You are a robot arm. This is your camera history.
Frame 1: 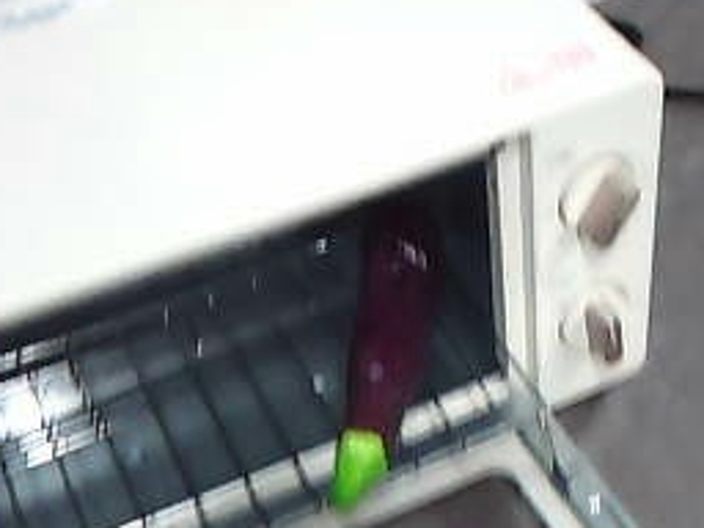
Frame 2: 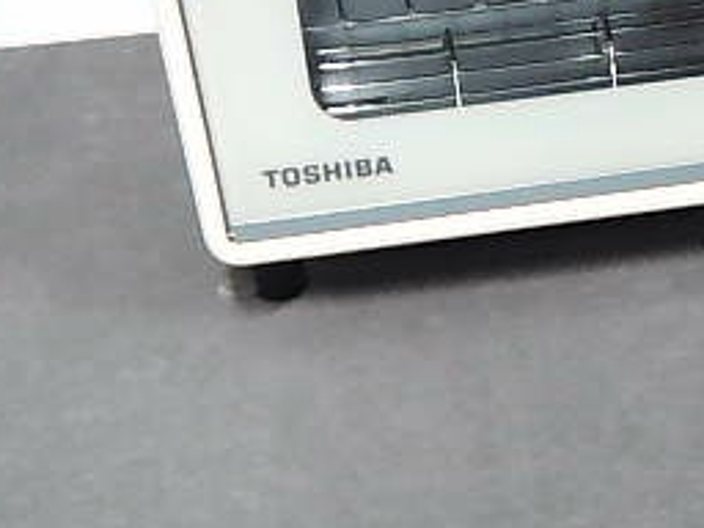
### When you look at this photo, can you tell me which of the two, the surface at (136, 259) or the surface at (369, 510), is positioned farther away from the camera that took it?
The surface at (136, 259).

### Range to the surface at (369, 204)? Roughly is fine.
Approx. 0.41 m.

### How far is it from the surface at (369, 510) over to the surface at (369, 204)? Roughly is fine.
Approx. 0.12 m.

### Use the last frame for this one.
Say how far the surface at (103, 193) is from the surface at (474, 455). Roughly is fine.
Approx. 0.26 m.

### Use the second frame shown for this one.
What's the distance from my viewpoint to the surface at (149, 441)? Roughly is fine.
Approx. 0.38 m.

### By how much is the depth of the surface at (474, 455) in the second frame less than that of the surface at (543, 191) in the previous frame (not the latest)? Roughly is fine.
0.17 m.

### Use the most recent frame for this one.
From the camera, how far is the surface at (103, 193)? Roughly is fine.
Approx. 0.55 m.

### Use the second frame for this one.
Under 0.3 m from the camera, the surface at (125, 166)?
No.

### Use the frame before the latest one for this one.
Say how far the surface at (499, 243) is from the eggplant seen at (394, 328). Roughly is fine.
Approx. 0.06 m.

